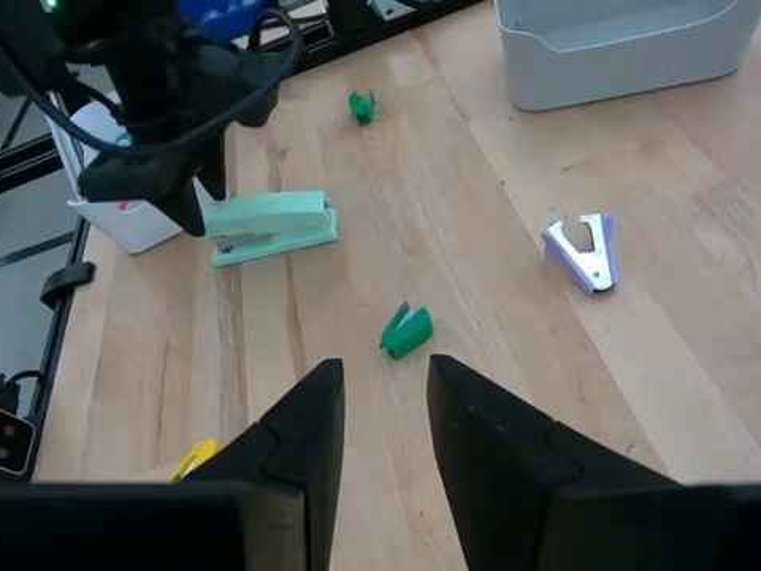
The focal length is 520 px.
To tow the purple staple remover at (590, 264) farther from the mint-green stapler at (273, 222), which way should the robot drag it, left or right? right
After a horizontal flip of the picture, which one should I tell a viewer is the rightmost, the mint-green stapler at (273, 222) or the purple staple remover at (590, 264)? the mint-green stapler
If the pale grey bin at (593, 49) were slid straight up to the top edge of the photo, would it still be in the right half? yes
